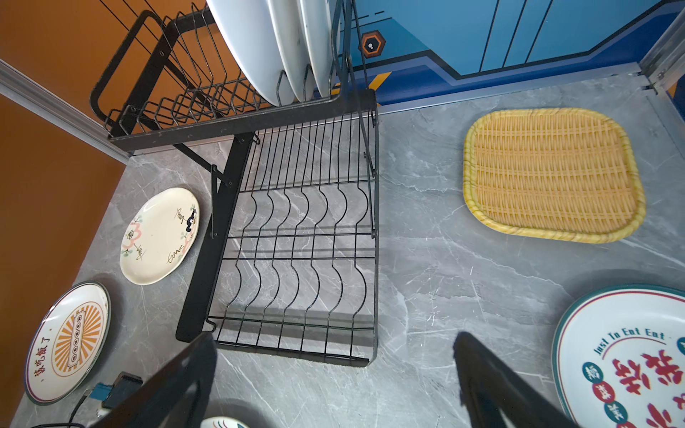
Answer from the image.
Along the camera's viewing axis, the point at 71,193 is 23.8 inches out.
The point at 598,122 sits 13.8 inches from the camera.
The camera's distance to the point at 213,133 comes out to 9.3 inches.
The 3D distance between the point at 71,193 and the point at 598,122 comes to 42.6 inches.
The point at 558,28 appears at a camera distance of 14.9 inches.
